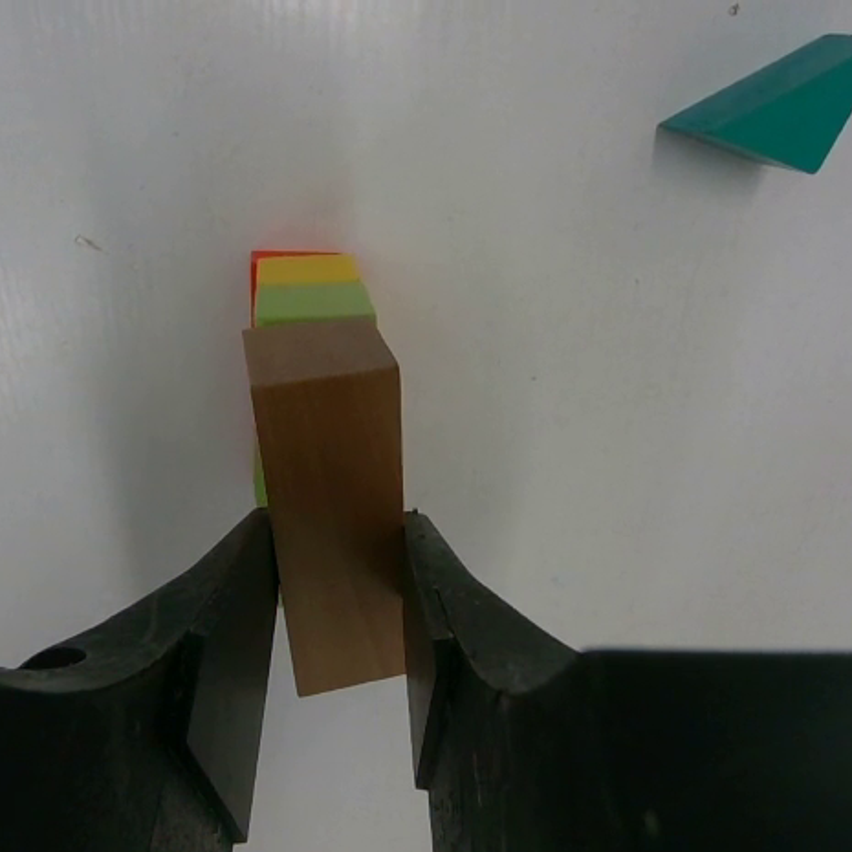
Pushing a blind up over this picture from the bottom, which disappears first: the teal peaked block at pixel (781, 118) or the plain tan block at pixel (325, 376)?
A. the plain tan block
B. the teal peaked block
A.
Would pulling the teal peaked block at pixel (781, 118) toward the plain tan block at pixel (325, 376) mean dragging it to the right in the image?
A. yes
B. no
B.
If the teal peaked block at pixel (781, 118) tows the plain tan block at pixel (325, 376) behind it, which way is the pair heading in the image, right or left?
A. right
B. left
A.
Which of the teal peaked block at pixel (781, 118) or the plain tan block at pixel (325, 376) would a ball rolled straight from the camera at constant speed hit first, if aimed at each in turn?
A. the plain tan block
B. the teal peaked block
A.
